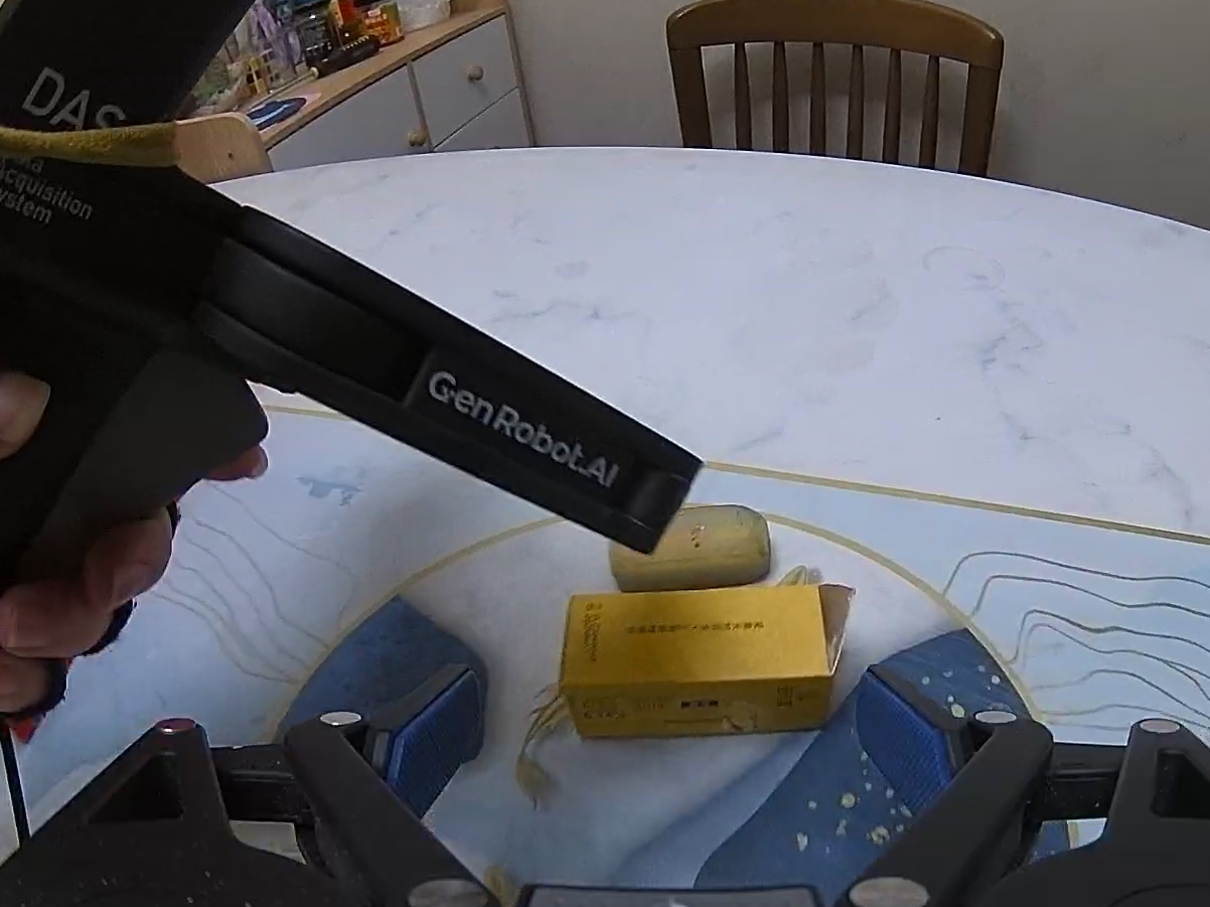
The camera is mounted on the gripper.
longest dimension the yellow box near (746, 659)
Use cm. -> 7.1 cm.
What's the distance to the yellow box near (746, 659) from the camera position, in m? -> 0.186 m.
